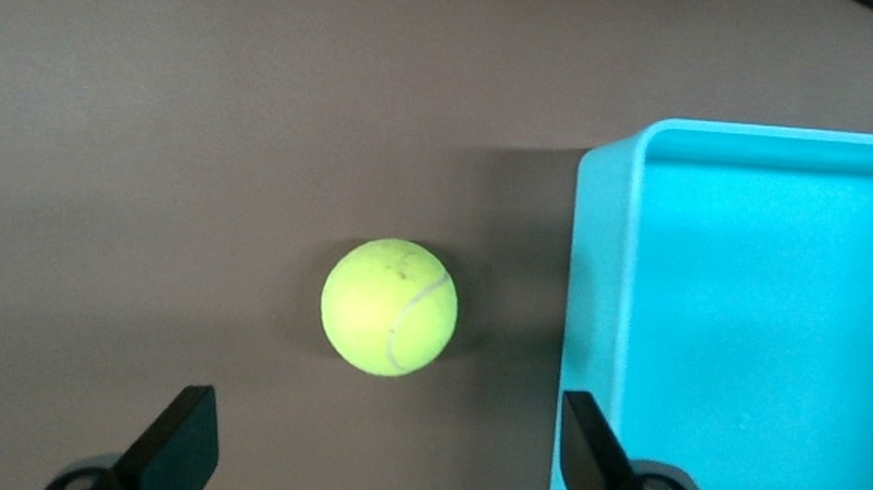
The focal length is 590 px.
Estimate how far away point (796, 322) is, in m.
0.351
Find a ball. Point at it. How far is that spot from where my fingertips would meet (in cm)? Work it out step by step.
Where the fingertips would meet: at (393, 404), depth: about 16.4 cm
Ball: at (390, 307), depth: about 26.1 cm
Forward = object depth - fingertip depth = 26.1 - 16.4 = 9.7 cm
Right of the fingertips: about -0.7 cm
Down from the fingertips: about -0.8 cm
Straight-line distance = sqrt(forward^2 + right^2 + down^2) = sqrt(9.7^2 + (-0.7)^2 + (-0.8)^2) = 9.8 cm
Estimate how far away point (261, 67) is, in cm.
32.2
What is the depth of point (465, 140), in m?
0.331
